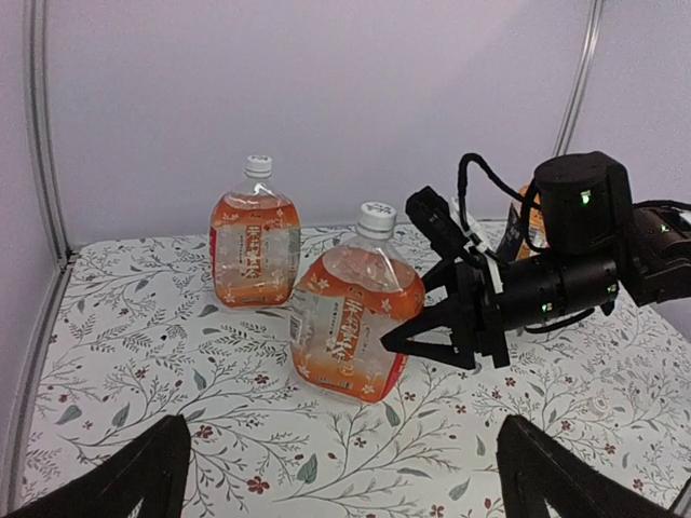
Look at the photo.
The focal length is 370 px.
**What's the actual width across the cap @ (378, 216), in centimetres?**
2.8 cm

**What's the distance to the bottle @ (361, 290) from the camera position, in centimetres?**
30.0 cm

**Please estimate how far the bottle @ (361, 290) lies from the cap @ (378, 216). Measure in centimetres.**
6.3 cm

